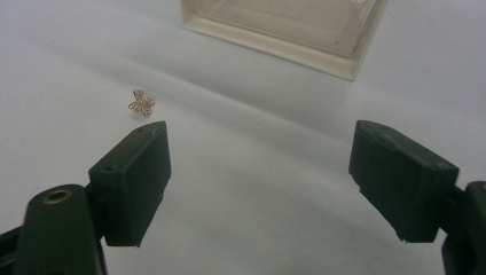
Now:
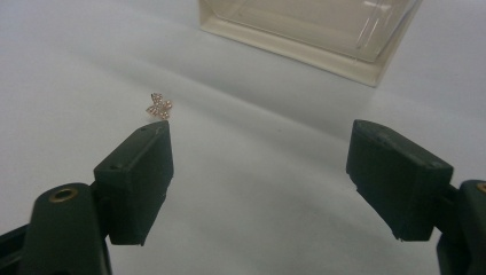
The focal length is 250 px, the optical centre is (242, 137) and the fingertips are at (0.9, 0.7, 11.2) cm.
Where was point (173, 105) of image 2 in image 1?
[155, 102]
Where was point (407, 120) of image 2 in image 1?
[383, 112]
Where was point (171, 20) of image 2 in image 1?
[155, 19]
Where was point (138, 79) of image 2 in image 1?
[121, 77]
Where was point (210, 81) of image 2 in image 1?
[192, 78]
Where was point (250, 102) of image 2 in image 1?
[232, 98]
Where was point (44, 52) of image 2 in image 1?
[29, 51]
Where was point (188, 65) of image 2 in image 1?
[171, 63]
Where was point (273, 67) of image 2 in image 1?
[254, 63]
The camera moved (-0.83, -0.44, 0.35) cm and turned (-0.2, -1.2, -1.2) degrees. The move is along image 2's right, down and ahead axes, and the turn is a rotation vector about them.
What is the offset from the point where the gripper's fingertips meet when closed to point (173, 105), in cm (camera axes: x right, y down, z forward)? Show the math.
Same point in image 1: (155, 102)
Lens distortion: small, but the shift is too small to rely on once the turn is undone
Depth ~ 16.1 cm
Right of the camera = (x - centre x) * depth / focal length = (173 - 242) * 16.1 / 250 = -4.4 cm
Down from the camera = (y - centre y) * depth / focal length = (105 - 137) * 16.1 / 250 = -2.1 cm
From the fingertips = (right, down, depth) - fingertips = (-4.4, -2.1, 16.1) - (0.9, 0.7, 11.2) = (-5.3, -2.8, 4.9) cm
If I closed now, would that point be between the fingertips? no
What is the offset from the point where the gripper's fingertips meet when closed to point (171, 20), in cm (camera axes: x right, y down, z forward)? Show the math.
Same point in image 1: (155, 19)
Lens distortion: small
Corrected for the turn = (155, 19) rotated by (0.2, 1.2, 1.2) degrees = (163, 17)
Parallax in x = 163 - 171 = -8 px, too small to triangulate
Depth ~ 20.6 cm
Right of the camera = (x - centre x) * depth / focal length = (171 - 242) * 20.6 / 250 = -5.9 cm
Down from the camera = (y - centre y) * depth / focal length = (20 - 137) * 20.6 / 250 = -9.6 cm
From the fingertips = (right, down, depth) - fingertips = (-5.9, -9.6, 20.6) - (0.9, 0.7, 11.2) = (-6.8, -10.3, 9.4) cm
If I closed now, would that point be between the fingertips? no
